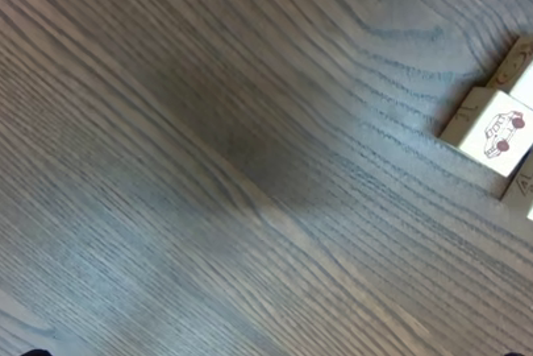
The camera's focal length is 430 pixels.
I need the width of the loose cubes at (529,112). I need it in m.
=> 0.039
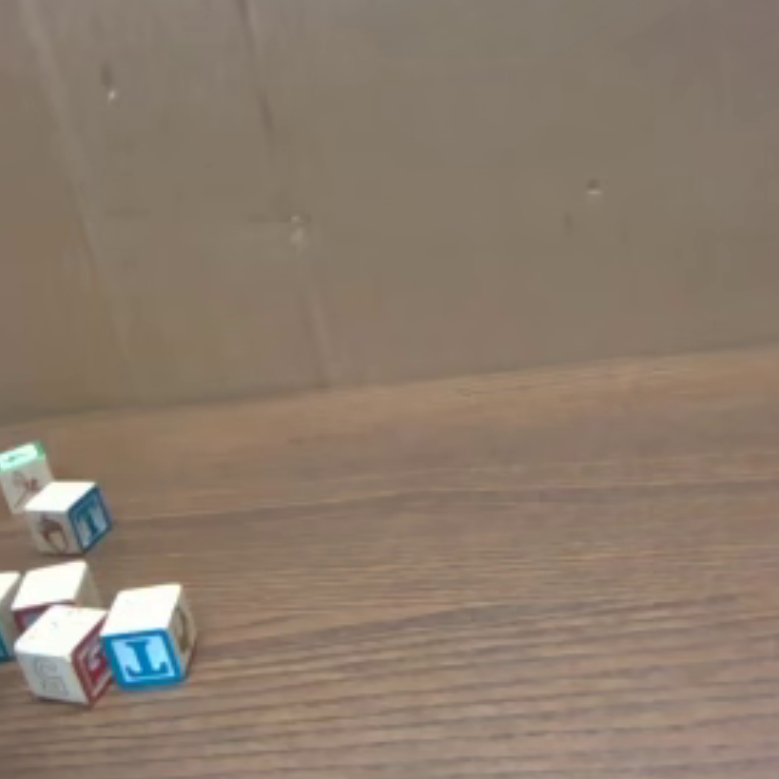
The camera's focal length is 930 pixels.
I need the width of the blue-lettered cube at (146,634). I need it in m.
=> 0.037
